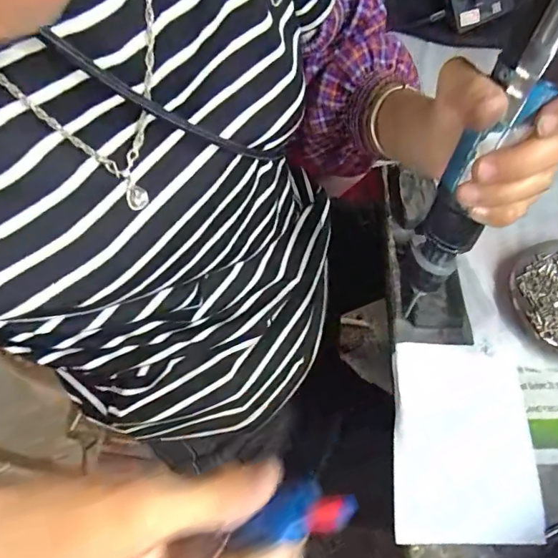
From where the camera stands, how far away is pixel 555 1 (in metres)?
0.174

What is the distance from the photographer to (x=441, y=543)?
278 millimetres

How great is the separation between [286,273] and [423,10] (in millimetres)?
436

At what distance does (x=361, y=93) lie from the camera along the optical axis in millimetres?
356

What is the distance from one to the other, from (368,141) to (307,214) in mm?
107

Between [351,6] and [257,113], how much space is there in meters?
0.147

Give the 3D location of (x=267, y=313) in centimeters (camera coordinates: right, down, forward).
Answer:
(-0.6, 3.1, 42.2)

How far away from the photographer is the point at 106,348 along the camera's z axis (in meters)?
0.366

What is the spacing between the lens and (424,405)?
1.082 feet

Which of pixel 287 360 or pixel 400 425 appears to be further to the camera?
pixel 287 360

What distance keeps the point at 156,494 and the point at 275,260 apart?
0.823ft

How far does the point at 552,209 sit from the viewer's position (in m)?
0.389

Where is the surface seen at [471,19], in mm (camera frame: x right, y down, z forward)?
(229, -308, 510)

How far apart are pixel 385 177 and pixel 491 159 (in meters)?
0.232

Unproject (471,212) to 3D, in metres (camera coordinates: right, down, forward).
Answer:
(0.105, -0.036, 0.235)

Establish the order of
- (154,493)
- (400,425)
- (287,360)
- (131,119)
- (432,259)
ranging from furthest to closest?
(287,360), (400,425), (432,259), (131,119), (154,493)

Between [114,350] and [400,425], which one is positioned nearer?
[400,425]

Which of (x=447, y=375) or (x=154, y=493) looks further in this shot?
(x=447, y=375)

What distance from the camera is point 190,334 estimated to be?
1.300ft

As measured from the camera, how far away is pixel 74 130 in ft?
0.737

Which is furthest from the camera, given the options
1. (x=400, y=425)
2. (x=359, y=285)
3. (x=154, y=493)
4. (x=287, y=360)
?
(x=359, y=285)

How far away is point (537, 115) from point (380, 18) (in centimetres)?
23.9

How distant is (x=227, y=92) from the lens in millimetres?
273
